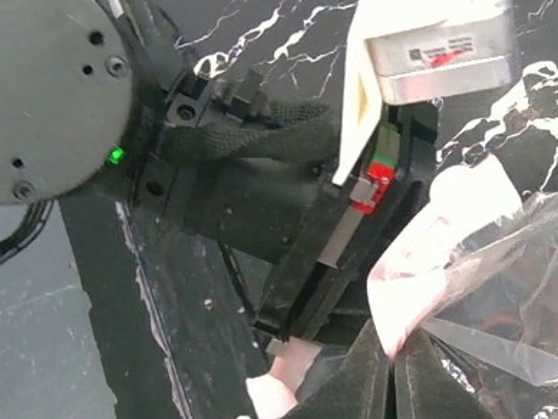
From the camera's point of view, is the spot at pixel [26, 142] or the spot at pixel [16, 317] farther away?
The spot at pixel [16, 317].
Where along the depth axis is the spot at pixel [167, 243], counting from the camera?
The depth is 48.3 centimetres.
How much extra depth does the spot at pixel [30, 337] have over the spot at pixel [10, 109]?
Just about 37.3 centimetres.
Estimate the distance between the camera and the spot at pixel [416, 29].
17.3 centimetres or so.
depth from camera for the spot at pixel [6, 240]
Close to 59.1 centimetres.
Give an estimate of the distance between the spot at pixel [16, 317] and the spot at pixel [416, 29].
It's about 46.9 centimetres.
